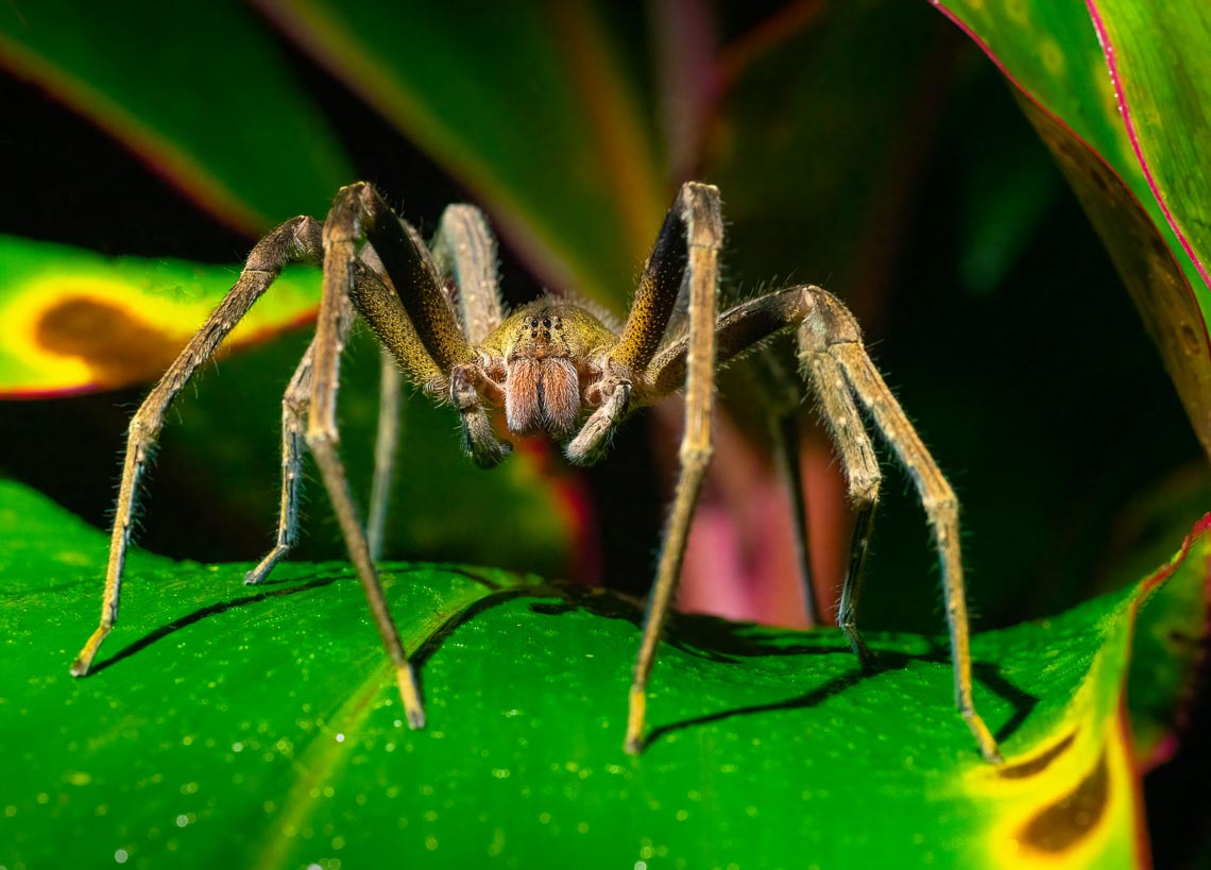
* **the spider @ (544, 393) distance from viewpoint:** 19cm
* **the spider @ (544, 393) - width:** 8cm
